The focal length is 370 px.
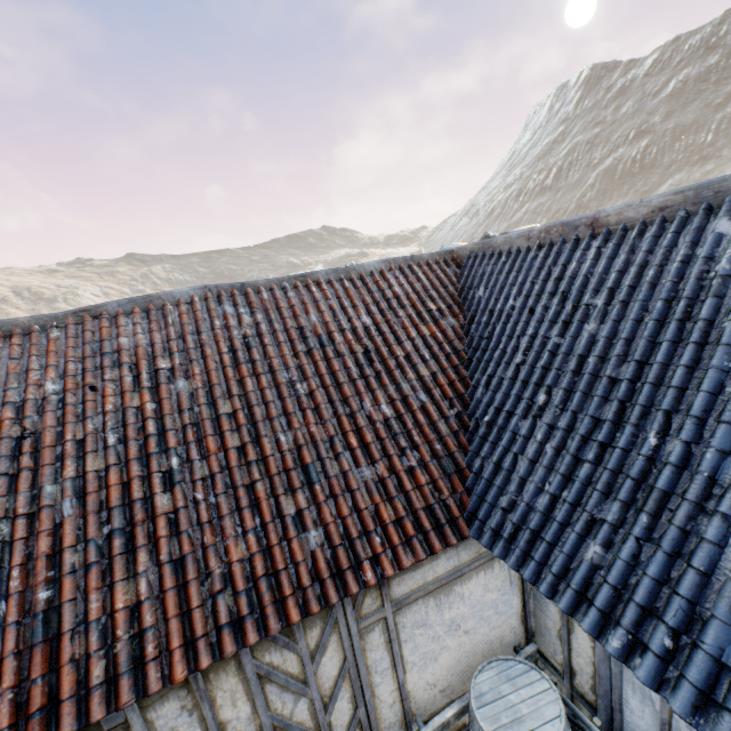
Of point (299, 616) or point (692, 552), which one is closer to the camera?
point (692, 552)

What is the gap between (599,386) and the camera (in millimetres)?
3443

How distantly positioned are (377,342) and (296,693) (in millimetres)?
3987

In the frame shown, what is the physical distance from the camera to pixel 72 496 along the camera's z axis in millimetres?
3514

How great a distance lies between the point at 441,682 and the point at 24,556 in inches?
176

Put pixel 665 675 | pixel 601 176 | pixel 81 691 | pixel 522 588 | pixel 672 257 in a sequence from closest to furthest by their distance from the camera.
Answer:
1. pixel 665 675
2. pixel 81 691
3. pixel 672 257
4. pixel 522 588
5. pixel 601 176

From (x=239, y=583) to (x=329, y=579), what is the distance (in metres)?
0.81

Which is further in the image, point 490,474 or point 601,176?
point 601,176

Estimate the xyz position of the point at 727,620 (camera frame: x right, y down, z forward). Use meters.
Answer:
(2.12, 1.50, 2.14)

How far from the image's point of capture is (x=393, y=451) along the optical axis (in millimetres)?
4277

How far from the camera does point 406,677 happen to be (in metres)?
4.02

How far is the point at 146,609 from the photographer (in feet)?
10.1

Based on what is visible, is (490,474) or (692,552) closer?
(692,552)

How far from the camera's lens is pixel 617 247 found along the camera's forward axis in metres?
3.97

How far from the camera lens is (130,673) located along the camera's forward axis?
9.38 feet

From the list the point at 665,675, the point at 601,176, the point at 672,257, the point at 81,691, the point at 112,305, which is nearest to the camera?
the point at 665,675

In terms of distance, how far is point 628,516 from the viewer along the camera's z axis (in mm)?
2818

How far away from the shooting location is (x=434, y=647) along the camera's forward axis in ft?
13.5

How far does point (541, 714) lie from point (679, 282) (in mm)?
4415

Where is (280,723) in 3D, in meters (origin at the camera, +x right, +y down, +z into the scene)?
(-0.80, 3.38, 3.45)

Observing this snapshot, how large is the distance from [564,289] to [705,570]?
9.68ft

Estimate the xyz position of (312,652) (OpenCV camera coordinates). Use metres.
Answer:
(-0.51, 2.76, 3.52)

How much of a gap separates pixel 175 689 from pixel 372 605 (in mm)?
1810
